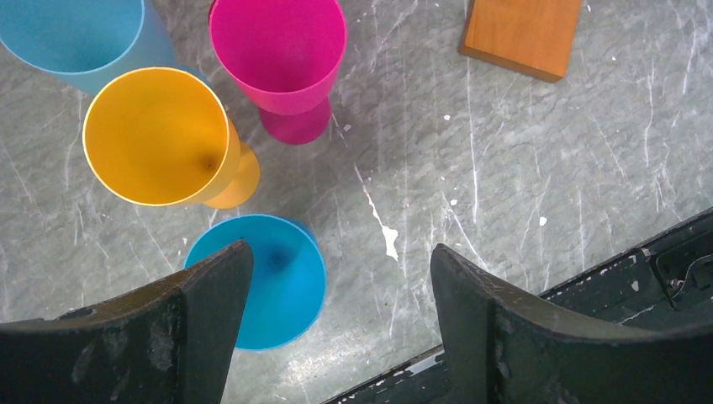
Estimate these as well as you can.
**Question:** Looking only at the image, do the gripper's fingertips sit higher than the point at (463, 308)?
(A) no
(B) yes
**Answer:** B

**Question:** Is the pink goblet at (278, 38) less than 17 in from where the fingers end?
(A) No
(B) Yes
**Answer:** B

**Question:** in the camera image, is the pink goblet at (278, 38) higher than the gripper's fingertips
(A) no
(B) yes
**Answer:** B

